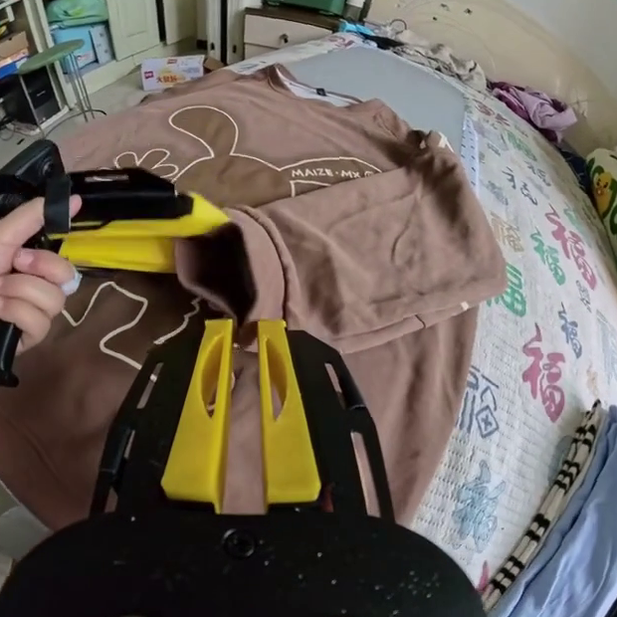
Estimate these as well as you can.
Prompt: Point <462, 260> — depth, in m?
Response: Around 0.282 metres

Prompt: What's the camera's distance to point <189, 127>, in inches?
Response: Around 12.8 inches

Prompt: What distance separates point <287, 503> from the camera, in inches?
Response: Around 2.2 inches

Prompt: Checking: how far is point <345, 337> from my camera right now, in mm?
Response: Around 219 millimetres

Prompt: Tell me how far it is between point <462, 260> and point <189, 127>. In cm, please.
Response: Around 38.3 centimetres

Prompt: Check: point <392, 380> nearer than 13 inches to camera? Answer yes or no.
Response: Yes

